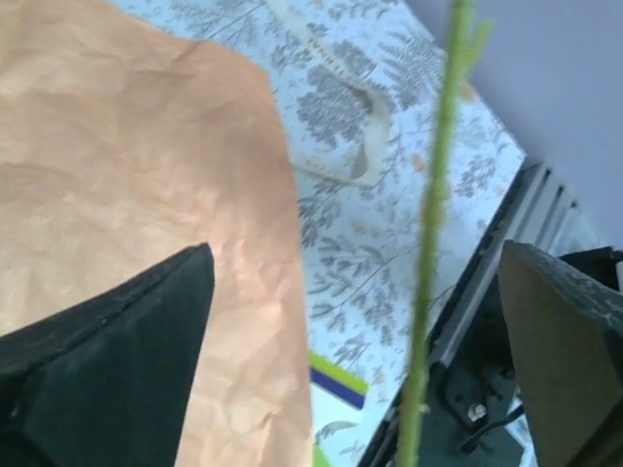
the paper seen at <40, 143> less than 0.2 meters from the end effector fingertips
Reply YES or NO.
=> NO.
